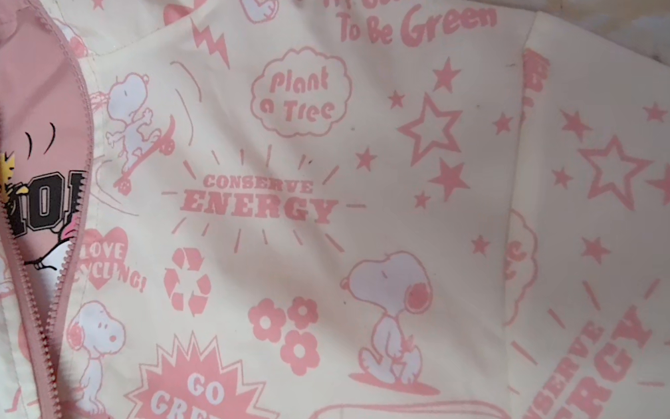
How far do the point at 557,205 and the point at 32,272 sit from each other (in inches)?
9.72

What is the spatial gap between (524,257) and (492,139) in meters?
0.05

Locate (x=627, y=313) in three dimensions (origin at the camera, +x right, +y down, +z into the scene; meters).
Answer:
(0.099, 0.035, 0.185)

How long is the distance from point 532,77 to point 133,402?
223 millimetres

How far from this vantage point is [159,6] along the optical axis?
0.741 ft

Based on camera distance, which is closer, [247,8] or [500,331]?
[500,331]

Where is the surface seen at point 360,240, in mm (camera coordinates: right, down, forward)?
(9, 13, 198)

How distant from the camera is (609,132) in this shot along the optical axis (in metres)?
0.21

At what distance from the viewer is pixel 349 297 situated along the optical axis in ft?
0.62

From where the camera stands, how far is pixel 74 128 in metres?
0.23

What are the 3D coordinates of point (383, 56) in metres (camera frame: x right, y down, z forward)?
(0.019, -0.066, 0.224)

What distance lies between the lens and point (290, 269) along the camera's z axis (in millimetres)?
196

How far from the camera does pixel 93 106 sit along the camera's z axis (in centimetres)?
22.6

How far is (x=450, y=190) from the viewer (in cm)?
20.3

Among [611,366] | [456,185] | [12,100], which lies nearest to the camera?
[611,366]

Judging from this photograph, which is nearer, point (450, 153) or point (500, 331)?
point (500, 331)

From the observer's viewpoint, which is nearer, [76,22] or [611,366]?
[611,366]

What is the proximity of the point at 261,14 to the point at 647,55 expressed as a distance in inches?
6.35

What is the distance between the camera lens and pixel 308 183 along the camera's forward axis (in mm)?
206

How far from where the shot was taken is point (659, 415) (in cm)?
17.5

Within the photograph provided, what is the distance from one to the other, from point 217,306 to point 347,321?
59mm

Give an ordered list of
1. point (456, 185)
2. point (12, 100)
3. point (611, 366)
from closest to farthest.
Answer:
point (611, 366) < point (456, 185) < point (12, 100)

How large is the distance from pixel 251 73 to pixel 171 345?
13.0 centimetres
